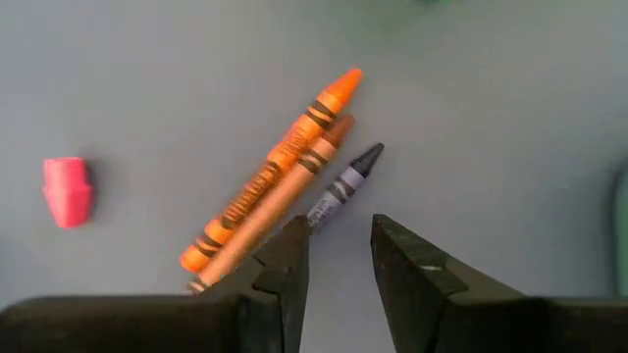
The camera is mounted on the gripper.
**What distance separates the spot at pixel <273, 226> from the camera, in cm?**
11.5 centimeters

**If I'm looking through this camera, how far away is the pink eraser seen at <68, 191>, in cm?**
11.0 centimeters

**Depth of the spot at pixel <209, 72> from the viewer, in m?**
0.116 meters

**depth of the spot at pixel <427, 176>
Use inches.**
4.6 inches

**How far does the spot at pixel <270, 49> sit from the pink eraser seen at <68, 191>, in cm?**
8.6 centimeters

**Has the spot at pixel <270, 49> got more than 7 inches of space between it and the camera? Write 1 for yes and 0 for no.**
0

